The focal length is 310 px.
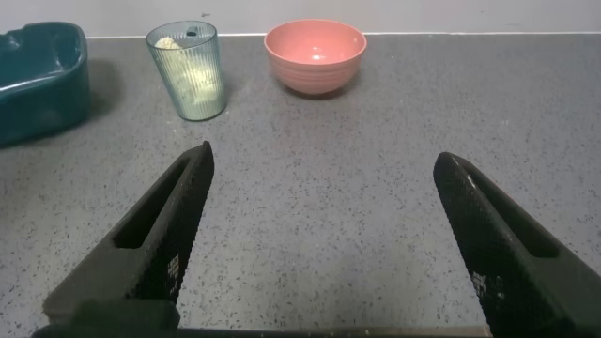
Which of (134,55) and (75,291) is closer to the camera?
(75,291)

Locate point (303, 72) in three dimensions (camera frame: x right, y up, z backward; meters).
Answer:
(0.007, 0.132, -0.405)

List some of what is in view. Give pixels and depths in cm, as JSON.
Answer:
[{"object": "cup", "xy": [188, 71], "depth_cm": 36.7}, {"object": "bowl", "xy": [315, 55], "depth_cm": 50.7}]

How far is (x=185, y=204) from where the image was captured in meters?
0.09

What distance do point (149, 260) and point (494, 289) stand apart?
0.299 ft

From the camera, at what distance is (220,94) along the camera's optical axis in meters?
0.42

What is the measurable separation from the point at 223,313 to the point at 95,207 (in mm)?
191

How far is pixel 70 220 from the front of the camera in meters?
0.32

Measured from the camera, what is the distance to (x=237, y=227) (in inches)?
12.16

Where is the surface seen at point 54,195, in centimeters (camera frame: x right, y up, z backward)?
(-27.2, -2.6, -33.8)

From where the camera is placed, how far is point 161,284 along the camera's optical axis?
7.8 centimetres

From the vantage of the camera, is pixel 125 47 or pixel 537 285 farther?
pixel 125 47

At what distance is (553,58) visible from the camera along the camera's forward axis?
1.815 ft

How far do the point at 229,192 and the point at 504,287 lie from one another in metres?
0.29

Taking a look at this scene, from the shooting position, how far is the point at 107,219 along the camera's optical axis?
31.6cm

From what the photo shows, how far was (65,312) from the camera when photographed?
6.1 cm

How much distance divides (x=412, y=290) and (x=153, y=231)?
0.25 m

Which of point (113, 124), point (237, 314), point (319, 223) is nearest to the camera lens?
point (237, 314)
